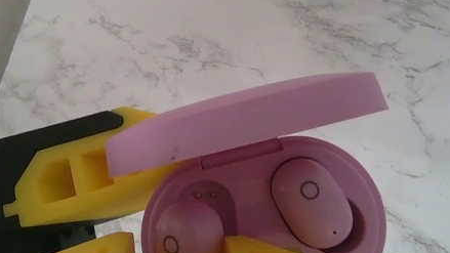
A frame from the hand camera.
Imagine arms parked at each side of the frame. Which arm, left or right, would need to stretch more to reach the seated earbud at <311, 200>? Left
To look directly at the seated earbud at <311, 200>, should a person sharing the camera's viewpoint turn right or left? Right
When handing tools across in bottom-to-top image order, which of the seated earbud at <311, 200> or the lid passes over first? The seated earbud
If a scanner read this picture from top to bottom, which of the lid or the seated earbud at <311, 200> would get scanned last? The seated earbud
